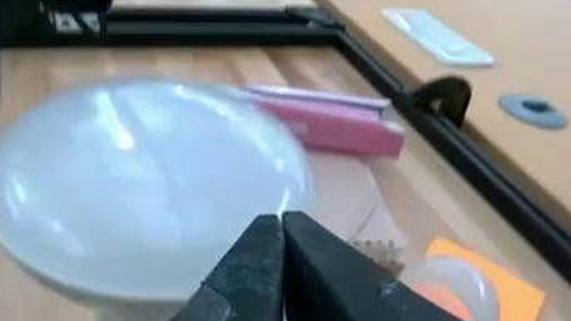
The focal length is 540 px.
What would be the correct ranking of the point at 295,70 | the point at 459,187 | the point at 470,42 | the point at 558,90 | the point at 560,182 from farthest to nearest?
the point at 470,42
the point at 558,90
the point at 295,70
the point at 560,182
the point at 459,187

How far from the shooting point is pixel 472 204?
1.481ft

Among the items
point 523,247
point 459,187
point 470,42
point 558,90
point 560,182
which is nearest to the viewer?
point 523,247

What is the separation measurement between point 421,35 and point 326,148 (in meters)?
0.378

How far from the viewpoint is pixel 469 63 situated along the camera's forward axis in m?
0.709

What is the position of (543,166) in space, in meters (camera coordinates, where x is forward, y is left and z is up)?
(0.534, -0.241, -0.005)

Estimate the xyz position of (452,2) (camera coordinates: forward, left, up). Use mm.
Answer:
(926, -275, 264)

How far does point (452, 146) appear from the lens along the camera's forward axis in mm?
491

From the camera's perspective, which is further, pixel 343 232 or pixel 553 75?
pixel 553 75

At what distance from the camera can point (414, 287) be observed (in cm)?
31.0

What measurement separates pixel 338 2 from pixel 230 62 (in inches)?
11.91

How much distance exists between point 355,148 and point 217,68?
18.9 centimetres

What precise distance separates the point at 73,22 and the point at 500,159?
0.446 meters

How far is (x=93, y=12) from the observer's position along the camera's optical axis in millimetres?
262

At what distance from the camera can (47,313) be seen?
11.16 inches

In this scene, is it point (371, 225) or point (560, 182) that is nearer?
point (371, 225)

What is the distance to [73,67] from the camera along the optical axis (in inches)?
19.90

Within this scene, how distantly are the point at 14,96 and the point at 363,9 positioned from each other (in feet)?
1.765

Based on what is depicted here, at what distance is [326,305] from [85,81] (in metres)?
0.469

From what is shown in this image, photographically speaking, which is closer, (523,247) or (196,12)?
(523,247)

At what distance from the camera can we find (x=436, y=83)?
0.539 m

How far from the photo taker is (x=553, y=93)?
2.251ft

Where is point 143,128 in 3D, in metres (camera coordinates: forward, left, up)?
(0.158, 0.043, 0.010)
